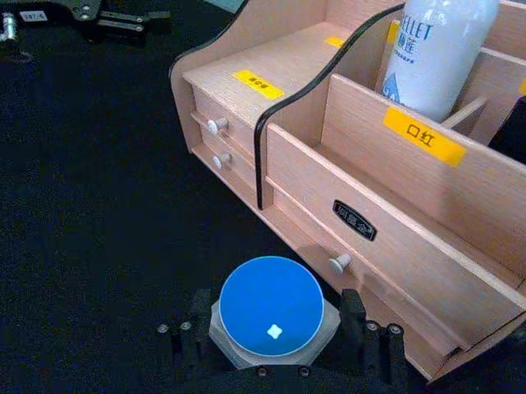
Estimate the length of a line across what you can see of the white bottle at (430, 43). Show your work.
True size: about 4.4 cm
Edges: (399, 28), (473, 63)
Size in the image = sqrt((473 - 399)^2 + (63 - 28)^2) = 82 px
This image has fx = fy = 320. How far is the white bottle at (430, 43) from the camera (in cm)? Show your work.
Distance = focal length * true size / size in the image = 320 * 4.4 / 82 = 17.2 cm
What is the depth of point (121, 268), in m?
0.24
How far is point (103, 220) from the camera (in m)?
0.27
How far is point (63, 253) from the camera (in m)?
0.25
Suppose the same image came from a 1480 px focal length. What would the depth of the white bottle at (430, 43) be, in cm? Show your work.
Distance = focal length * true size / size in the image = 1480 * 4.4 / 82 = 79.4 cm
